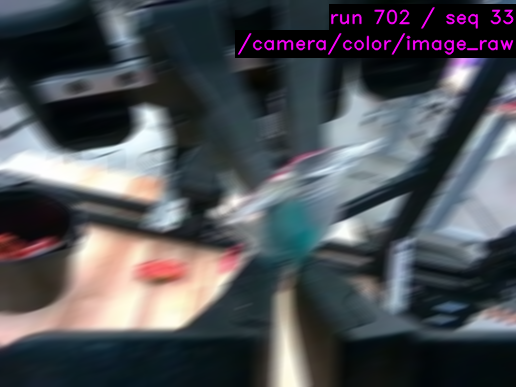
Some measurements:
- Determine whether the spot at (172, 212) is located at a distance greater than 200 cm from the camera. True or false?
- False
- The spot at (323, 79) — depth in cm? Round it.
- 11 cm
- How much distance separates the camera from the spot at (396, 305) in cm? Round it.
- 60 cm
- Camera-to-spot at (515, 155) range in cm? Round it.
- 432 cm
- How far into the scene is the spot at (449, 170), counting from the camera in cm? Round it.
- 55 cm
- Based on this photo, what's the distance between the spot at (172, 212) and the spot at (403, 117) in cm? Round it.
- 340 cm
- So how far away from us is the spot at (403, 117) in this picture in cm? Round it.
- 353 cm
